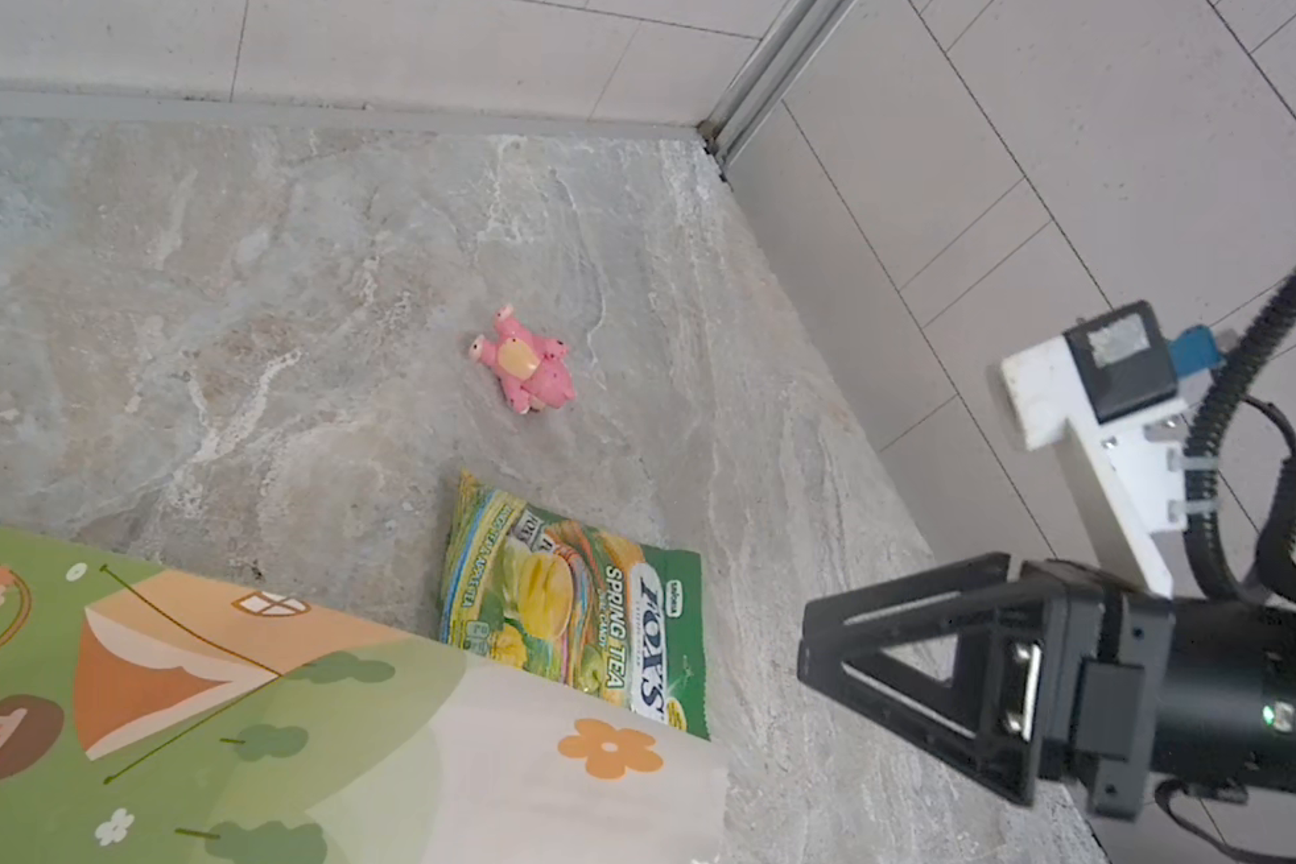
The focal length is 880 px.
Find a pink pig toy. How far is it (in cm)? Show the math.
Pixel: (527, 360)
Edges: (495, 325), (564, 404)
Apparent size = √((564 − 495)² + (404 − 325)²) = 105 px
Actual size ≈ 6.4 cm
Depth = focal length × actual size ÷ apparent size = 880 × 6.4 ÷ 105 = 53.6 cm
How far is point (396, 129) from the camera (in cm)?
59.5
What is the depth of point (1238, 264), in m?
0.568
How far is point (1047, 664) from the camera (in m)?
0.289
